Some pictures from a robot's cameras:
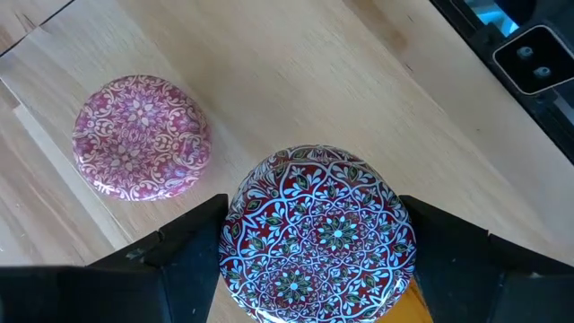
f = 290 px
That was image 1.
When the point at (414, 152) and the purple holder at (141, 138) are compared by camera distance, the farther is the point at (414, 152).
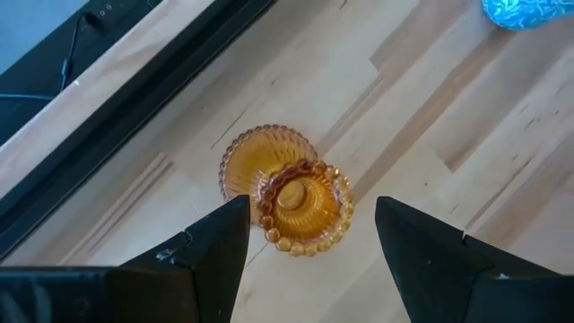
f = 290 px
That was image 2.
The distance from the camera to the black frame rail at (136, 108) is 16.6cm.
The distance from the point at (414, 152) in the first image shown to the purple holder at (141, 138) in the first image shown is 15.3cm.
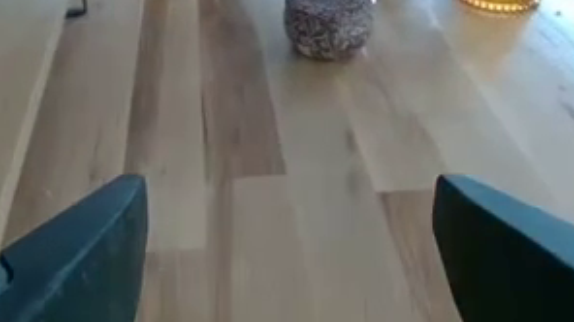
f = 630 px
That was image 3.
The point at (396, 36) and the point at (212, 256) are 24.7cm apart.
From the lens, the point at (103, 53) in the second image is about 16.9cm away.
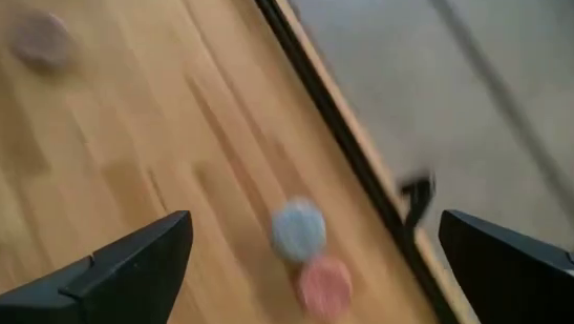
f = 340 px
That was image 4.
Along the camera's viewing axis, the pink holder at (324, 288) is 37.4cm out.
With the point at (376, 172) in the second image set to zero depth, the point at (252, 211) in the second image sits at -9.7cm.
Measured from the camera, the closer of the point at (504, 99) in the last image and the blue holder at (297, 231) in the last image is the blue holder at (297, 231) in the last image.
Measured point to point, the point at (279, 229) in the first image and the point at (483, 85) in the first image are 22.9cm apart.
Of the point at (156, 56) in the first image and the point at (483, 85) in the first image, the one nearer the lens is the point at (156, 56) in the first image.
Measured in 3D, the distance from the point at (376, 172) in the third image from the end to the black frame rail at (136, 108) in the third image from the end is 16.7cm.
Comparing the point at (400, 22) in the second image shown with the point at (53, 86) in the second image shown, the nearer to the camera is the point at (53, 86) in the second image shown.
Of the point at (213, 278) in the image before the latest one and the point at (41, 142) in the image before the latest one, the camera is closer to the point at (213, 278) in the image before the latest one.
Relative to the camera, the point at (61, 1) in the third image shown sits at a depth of 40.4cm.
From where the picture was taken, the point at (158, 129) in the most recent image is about 41.4cm away.
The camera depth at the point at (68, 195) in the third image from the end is 17.2cm.
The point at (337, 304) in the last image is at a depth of 37.0cm.
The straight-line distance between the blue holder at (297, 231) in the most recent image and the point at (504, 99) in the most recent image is 172.8cm.
